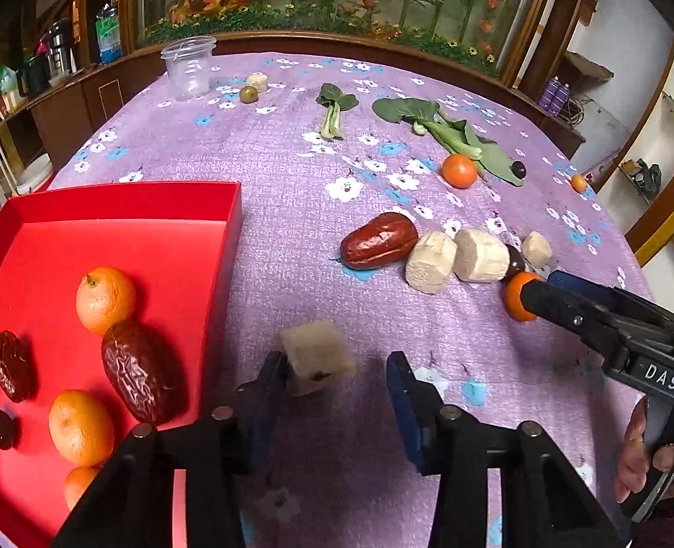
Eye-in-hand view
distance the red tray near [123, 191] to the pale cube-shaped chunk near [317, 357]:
16.0 centimeters.
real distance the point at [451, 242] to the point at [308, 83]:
35.0 centimeters.
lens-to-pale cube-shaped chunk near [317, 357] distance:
10.6 centimeters.
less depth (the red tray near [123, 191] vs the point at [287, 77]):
The red tray near [123, 191].
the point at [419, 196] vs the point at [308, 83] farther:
The point at [308, 83].
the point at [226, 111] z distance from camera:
27.1 centimeters.
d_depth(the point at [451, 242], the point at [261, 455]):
9.2 centimeters.
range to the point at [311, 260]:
16.9 centimeters.
